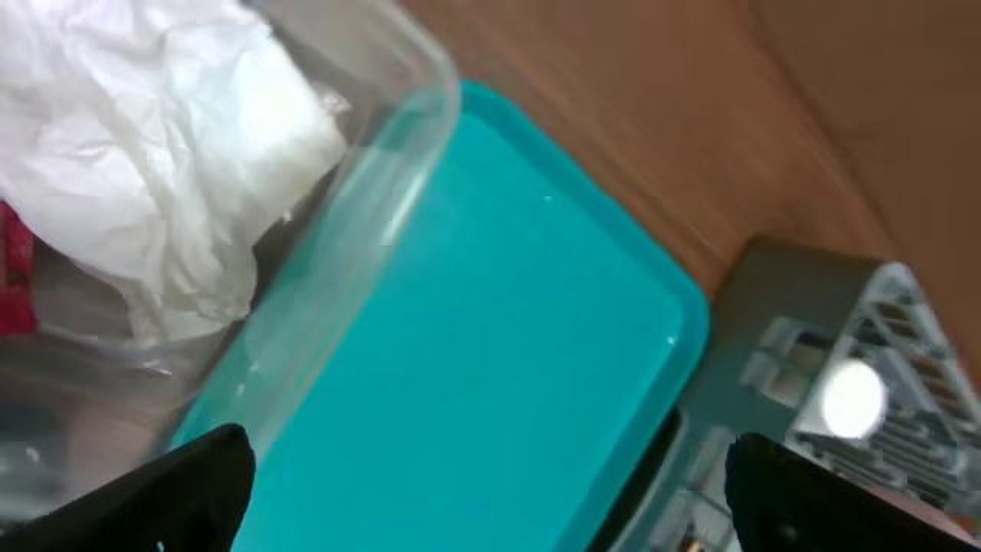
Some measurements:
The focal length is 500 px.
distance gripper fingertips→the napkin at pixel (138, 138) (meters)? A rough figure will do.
About 0.18 metres.
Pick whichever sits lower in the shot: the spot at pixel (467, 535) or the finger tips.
The spot at pixel (467, 535).
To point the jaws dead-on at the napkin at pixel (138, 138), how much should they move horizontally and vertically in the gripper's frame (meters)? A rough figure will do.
0.13 metres to the left / 0.04 metres up.
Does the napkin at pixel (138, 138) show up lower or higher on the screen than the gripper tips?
Higher.
